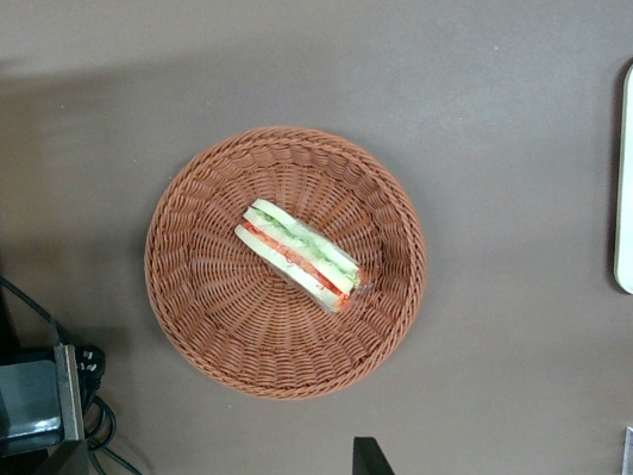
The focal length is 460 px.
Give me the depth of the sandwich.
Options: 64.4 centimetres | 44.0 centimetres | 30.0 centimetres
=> 44.0 centimetres
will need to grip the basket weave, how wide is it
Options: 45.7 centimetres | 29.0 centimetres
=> 29.0 centimetres
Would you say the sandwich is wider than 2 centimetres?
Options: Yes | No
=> Yes
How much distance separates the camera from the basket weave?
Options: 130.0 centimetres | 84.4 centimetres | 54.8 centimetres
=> 54.8 centimetres
